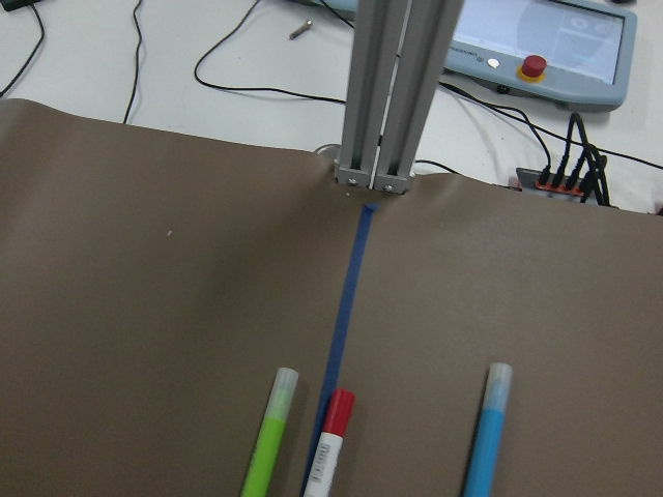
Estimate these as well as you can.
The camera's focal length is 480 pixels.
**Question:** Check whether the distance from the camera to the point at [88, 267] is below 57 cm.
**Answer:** Yes.

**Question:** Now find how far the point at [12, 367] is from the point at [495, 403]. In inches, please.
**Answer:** Approx. 12.5 in.

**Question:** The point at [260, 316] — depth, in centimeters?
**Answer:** Approx. 33.4 cm.

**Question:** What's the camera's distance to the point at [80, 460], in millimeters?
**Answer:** Approx. 293 mm.

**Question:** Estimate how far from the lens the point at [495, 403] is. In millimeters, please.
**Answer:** Approx. 301 mm.

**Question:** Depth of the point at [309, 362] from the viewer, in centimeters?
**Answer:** Approx. 31.8 cm.

